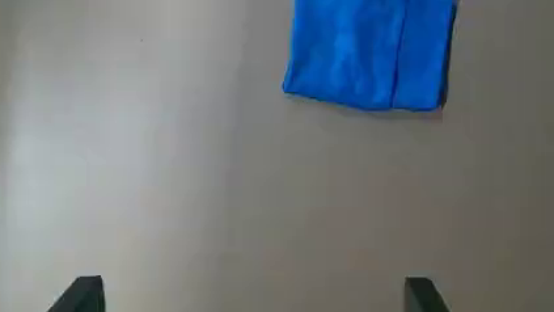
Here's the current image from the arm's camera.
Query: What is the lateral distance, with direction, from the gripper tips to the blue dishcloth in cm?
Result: 9.9 centimetres right
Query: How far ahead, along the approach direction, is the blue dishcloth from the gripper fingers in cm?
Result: 41.4 centimetres
